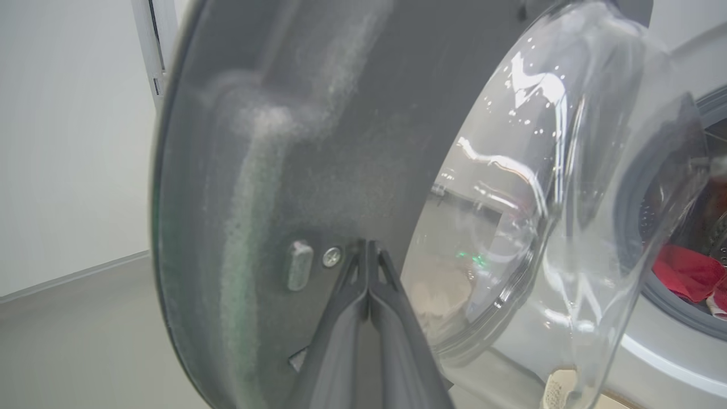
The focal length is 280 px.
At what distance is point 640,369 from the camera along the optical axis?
1.342 ft

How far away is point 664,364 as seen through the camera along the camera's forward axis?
1.281 ft

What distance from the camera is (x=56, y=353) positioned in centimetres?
50.7

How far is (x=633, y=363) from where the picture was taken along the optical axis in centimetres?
41.4

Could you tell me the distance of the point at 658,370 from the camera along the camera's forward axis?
1.306ft

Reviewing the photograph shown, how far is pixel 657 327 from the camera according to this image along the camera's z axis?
0.387m

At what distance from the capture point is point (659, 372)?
39.7 centimetres
